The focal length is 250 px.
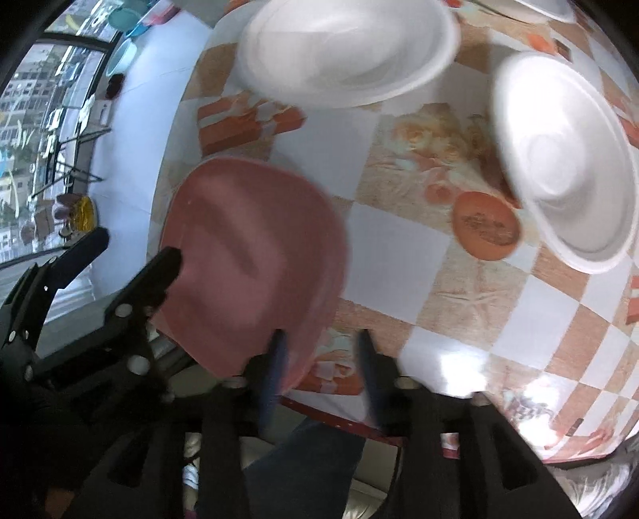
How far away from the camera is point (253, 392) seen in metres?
0.07

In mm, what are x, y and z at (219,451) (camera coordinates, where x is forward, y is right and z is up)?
(45, -24, -44)

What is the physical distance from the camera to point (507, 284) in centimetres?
13.7

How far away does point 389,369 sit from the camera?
81 mm

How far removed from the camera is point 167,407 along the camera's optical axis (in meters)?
0.06

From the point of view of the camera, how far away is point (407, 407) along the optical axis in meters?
0.06

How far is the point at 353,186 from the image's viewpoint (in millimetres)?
162

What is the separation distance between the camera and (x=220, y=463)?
4.1cm

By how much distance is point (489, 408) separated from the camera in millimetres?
56

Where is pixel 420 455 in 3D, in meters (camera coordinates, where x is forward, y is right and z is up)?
(0.044, 0.026, -0.046)

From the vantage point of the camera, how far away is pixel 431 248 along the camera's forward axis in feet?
0.50

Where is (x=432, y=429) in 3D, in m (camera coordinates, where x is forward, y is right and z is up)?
(0.050, 0.032, -0.043)
